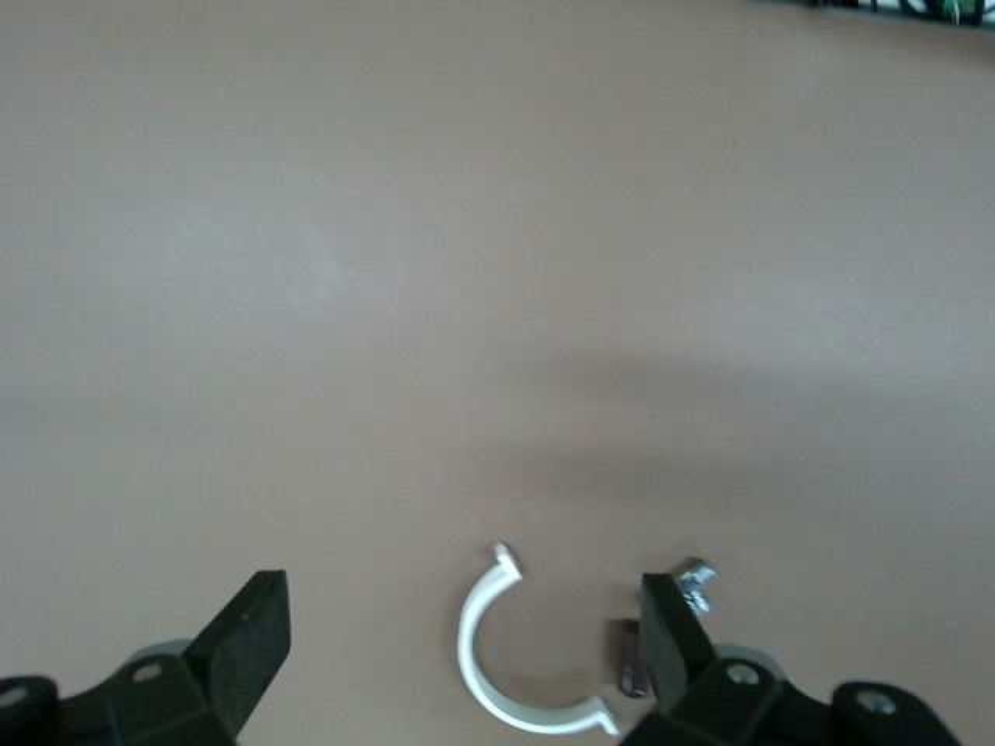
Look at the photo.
<question>From the wrist camera's point of view, how high or low is the small dark brown block at [631, 669] relative to the gripper's aim?</question>
<answer>227 mm down</answer>
<question>Which way should the end effector shift to line up with the small dark brown block at [631, 669], left or right?</question>
<answer>Right</answer>
<question>remaining fingertip advance to the little silver fitting at [697, 578]?</question>
<answer>About 355 mm</answer>
<question>am i left of the little silver fitting at [697, 578]
Yes or no?</question>
<answer>Yes</answer>
<question>How far should I advance the hand so its fingertips are level with the small dark brown block at [631, 669]?</question>
<answer>About 351 mm</answer>
